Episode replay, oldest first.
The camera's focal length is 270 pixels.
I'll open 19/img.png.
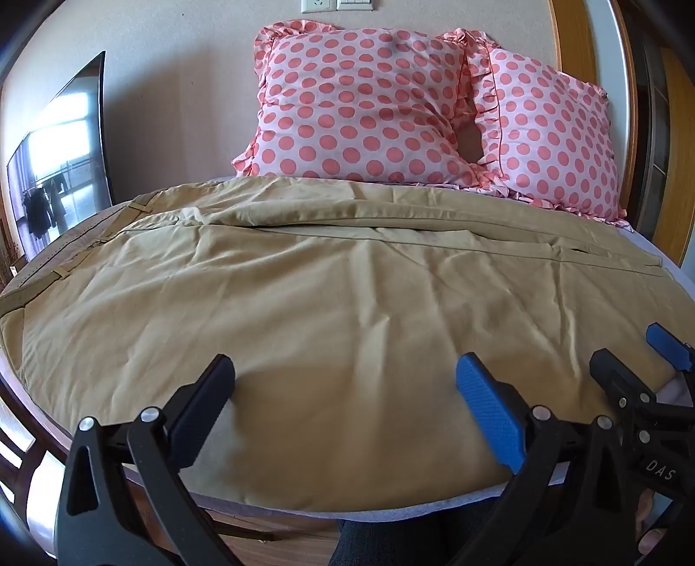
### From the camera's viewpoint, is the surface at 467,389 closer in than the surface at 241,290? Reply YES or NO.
YES

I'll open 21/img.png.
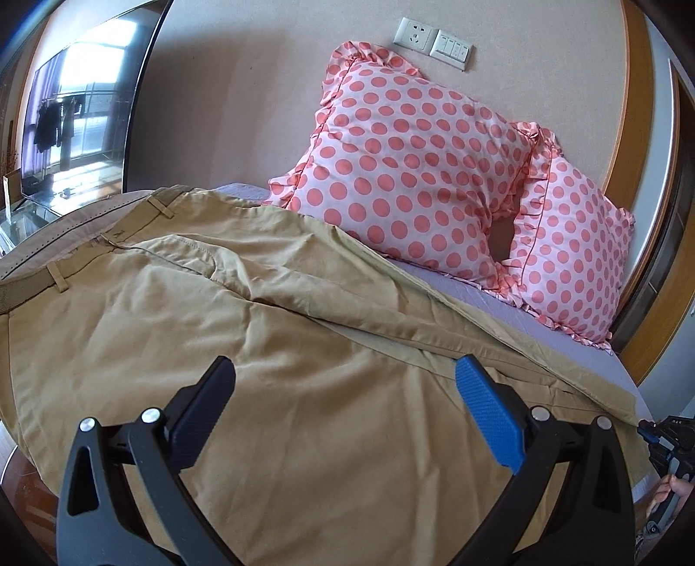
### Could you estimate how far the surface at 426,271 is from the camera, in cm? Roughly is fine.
44

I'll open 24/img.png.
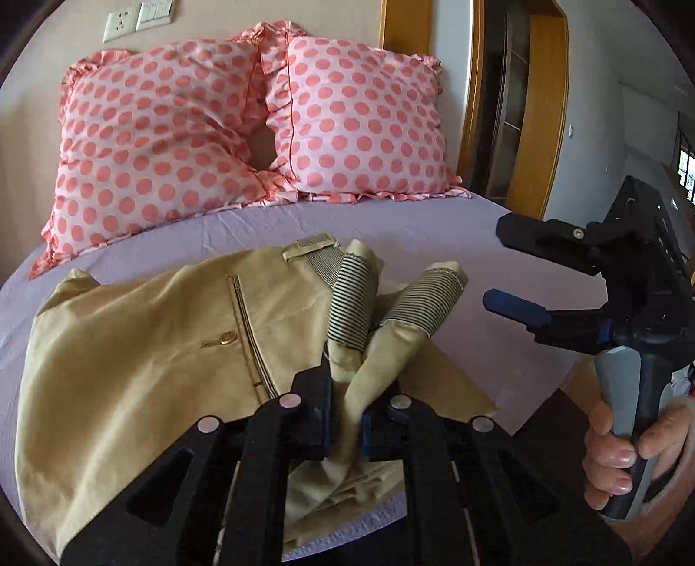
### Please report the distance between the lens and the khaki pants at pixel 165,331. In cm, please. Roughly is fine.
15

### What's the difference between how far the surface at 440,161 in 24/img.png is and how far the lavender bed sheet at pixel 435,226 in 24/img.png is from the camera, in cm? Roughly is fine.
11

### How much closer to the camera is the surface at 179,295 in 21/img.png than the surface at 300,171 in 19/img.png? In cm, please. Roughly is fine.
22

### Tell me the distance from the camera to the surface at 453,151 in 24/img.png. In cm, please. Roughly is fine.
78

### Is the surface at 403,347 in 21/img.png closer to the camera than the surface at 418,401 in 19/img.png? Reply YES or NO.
NO

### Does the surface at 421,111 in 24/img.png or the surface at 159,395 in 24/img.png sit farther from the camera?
surface at 421,111 in 24/img.png

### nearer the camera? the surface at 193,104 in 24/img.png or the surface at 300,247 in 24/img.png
surface at 300,247 in 24/img.png

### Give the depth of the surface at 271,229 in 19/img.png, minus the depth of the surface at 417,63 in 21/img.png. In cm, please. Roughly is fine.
-18

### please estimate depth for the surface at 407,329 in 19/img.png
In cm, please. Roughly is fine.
14

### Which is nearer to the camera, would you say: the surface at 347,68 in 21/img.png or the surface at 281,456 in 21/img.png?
surface at 281,456 in 21/img.png

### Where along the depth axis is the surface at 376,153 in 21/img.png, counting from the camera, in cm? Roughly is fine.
41

